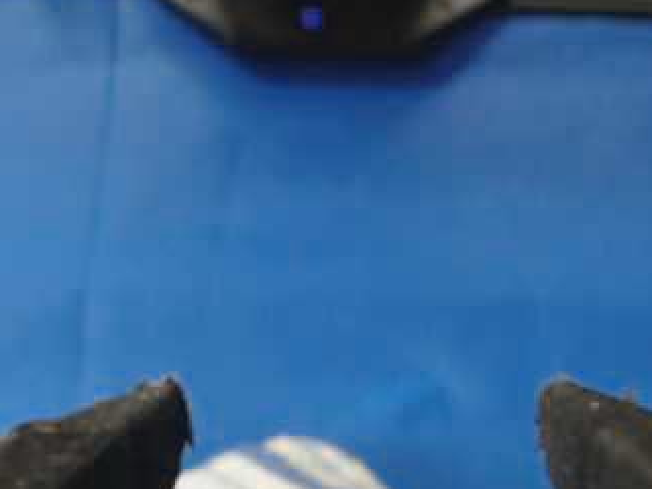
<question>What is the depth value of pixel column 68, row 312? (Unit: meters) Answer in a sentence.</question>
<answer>The distance between the lens and pixel column 68, row 312 is 0.56 m.</answer>
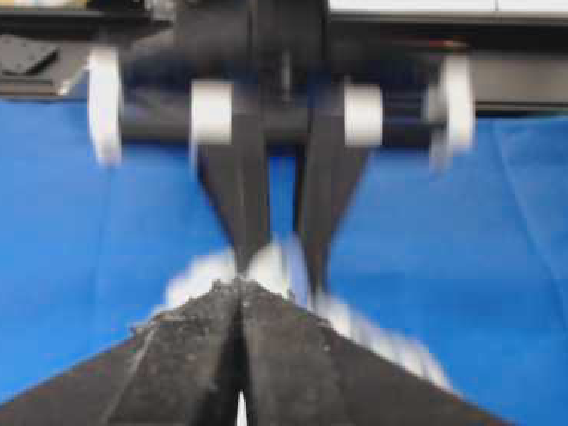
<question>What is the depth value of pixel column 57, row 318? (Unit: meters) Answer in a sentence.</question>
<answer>The distance between the lens and pixel column 57, row 318 is 0.58 m.</answer>
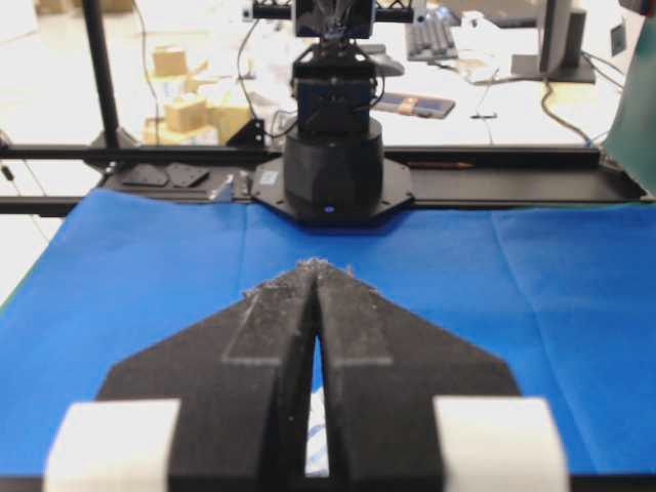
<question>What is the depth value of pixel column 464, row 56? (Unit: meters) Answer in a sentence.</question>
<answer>The distance between the lens and pixel column 464, row 56 is 1.56 m.</answer>
